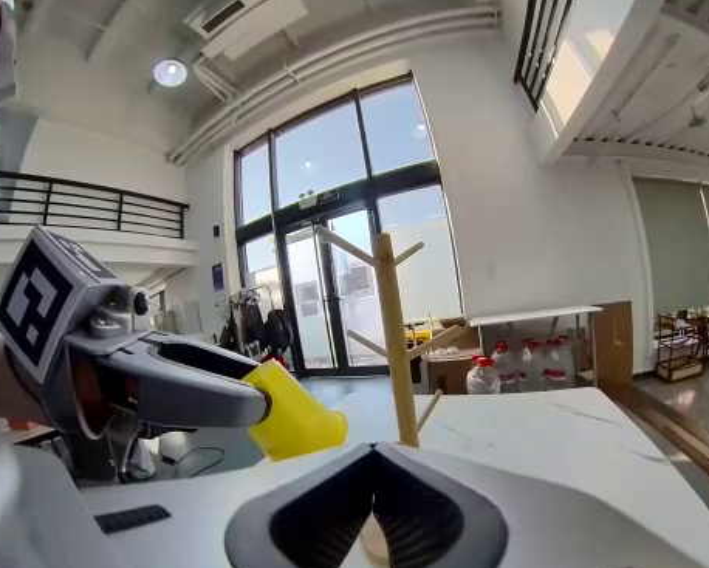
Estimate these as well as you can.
| farther from viewpoint the spot at (463, 356) vs the spot at (389, 220) | the spot at (389, 220) |
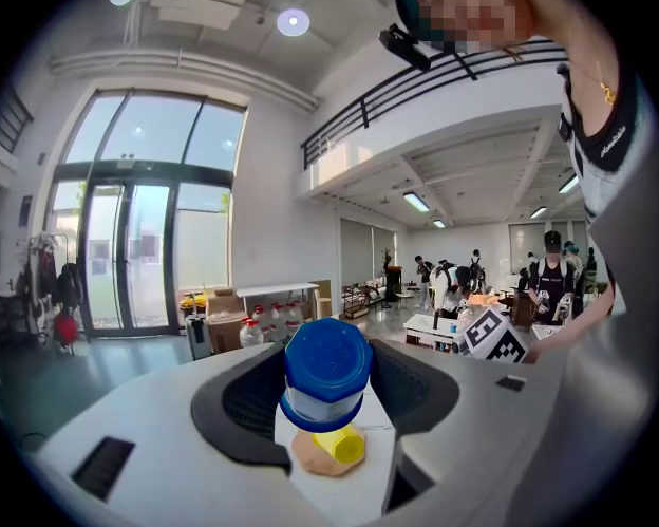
| farther from viewpoint the spot at (256, 239) vs the spot at (368, 188) | the spot at (368, 188) |
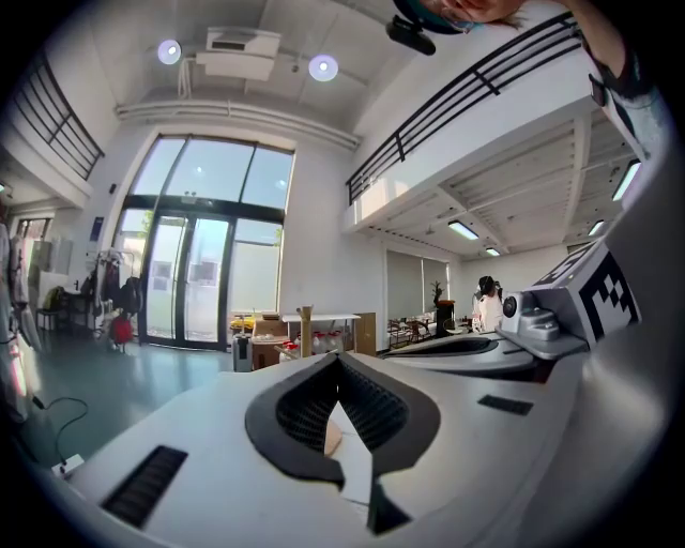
| farther from viewpoint the spot at (242, 289) vs the spot at (278, 173) | the spot at (278, 173) |
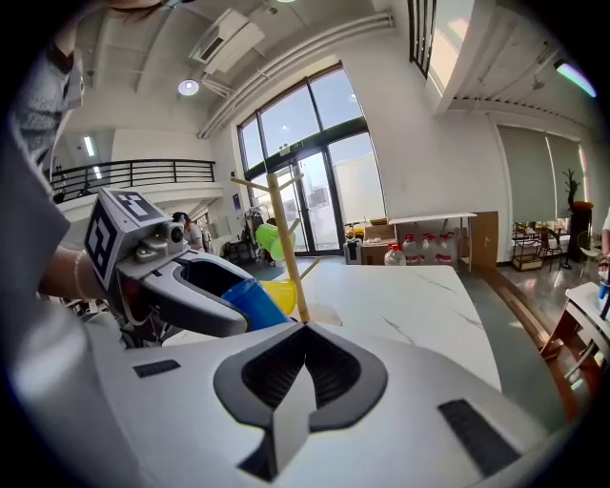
| farther from viewpoint the spot at (200, 320) vs the spot at (291, 133) | the spot at (291, 133) |
